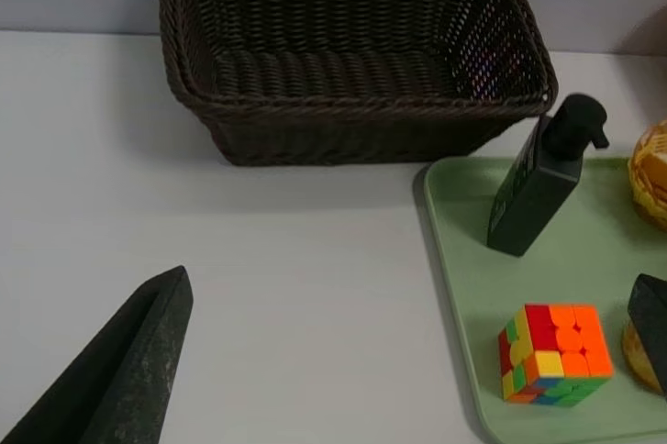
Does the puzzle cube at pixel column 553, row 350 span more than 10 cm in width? No
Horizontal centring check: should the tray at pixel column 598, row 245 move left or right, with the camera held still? Left
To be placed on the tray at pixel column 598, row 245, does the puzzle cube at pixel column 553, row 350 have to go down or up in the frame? Up
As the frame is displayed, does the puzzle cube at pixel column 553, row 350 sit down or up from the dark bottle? Down
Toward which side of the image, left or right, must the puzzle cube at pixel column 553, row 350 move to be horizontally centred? Left
